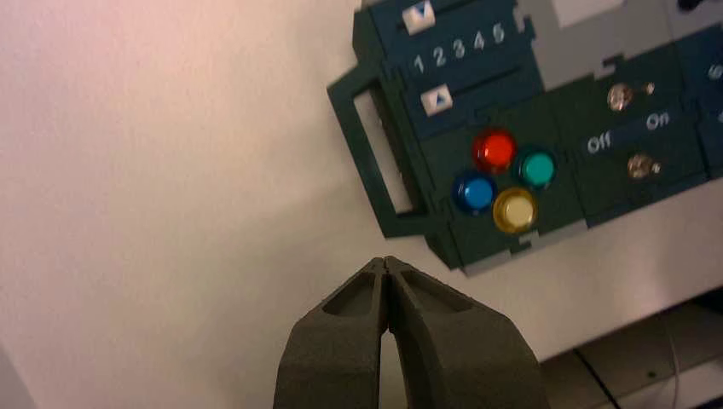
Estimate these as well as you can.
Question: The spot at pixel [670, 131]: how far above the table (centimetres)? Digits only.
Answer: 8.6

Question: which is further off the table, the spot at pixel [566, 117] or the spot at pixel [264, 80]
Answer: spot at pixel [566, 117]

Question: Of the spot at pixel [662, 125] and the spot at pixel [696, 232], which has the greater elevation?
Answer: spot at pixel [662, 125]

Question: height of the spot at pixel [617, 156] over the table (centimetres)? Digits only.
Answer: 8.6

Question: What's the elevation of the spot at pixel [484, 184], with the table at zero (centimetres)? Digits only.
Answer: 9.4

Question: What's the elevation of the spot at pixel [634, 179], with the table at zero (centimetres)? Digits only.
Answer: 8.6

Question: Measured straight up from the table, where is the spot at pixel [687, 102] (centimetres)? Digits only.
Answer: 8.5

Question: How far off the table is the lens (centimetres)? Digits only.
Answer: 35.0

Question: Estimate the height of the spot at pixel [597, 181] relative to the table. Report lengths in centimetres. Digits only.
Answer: 8.6

